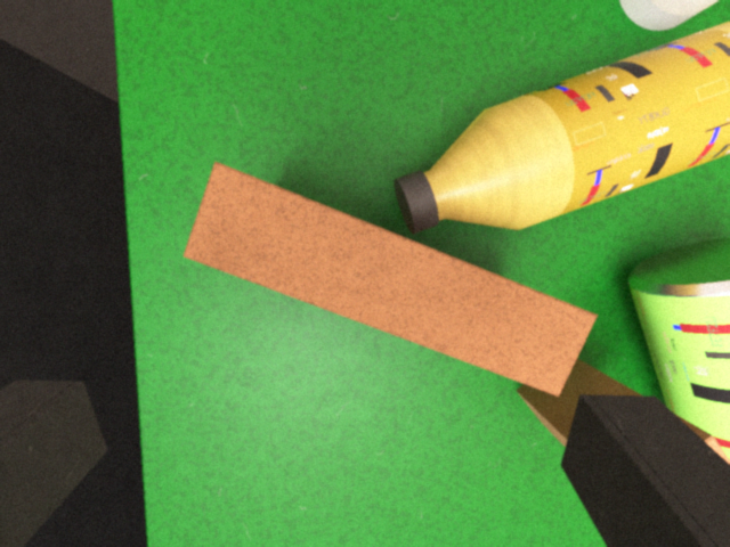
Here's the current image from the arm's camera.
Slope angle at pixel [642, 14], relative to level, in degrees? 90
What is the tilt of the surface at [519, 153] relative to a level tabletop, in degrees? 29
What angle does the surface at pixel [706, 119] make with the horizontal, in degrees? 17
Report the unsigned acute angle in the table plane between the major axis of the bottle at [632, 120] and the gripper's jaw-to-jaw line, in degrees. 20
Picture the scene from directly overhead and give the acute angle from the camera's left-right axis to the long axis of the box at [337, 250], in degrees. 22
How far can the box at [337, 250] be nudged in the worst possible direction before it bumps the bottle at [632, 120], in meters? 0.005
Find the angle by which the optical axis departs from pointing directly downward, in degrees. 8
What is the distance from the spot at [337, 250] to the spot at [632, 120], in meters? 0.139
